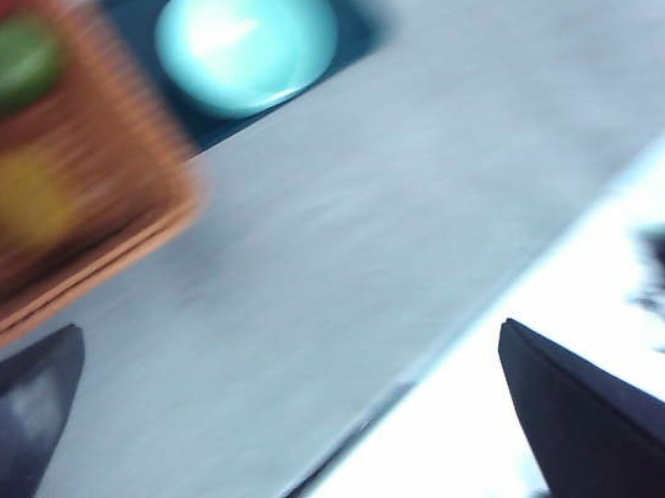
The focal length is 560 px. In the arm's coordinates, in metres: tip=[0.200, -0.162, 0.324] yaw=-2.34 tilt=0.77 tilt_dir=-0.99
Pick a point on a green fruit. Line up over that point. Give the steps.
Green fruit: pixel (14, 62)
Spot straight below the gripper: (207, 406)
Offset right in the picture ≈ -0.149 m
Offset up in the picture ≈ 0.222 m
Picture right, in the arm's axes = (cos(yaw), sin(yaw)) = (cos(-2.34), sin(-2.34)) = (-0.696, -0.718)
Picture up, in the arm's axes = (-sin(yaw), cos(yaw)) = (0.718, -0.696)
Move = offset right · picture right + offset up · picture up = -0.149 · (-0.696, -0.718) + 0.222 · (0.718, -0.696) = (0.263, -0.048) m
New position = tip + move = (0.200, -0.162) + (0.263, -0.048) = (0.463, -0.210) m
Length of the move = √(0.263² + (-0.048)²) = 0.267 m
Lined up before the move (within 0.02 m)? 0.267 ≥ 0.02, so no
